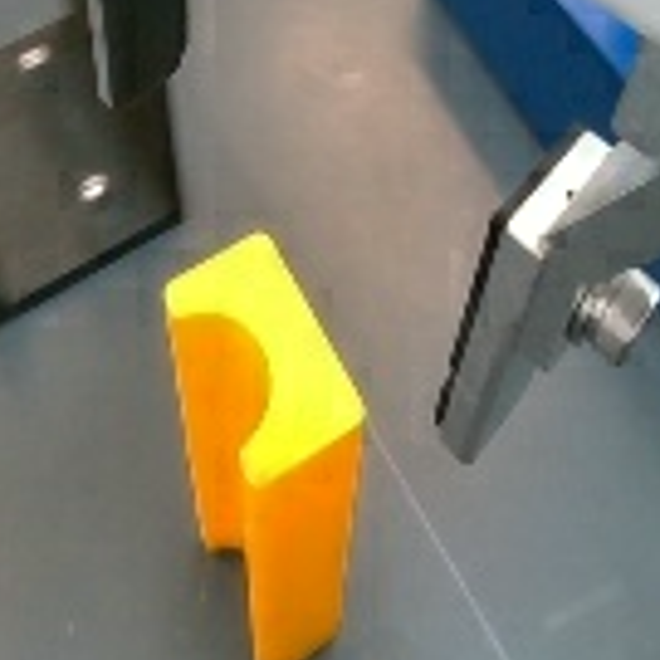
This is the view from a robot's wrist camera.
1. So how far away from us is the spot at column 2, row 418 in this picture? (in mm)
around 277 mm
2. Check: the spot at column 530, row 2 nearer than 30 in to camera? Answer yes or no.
yes
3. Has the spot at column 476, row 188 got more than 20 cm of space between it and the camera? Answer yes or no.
yes
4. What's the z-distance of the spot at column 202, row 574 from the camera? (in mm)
around 254 mm
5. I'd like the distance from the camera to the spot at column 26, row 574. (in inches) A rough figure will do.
around 10 in
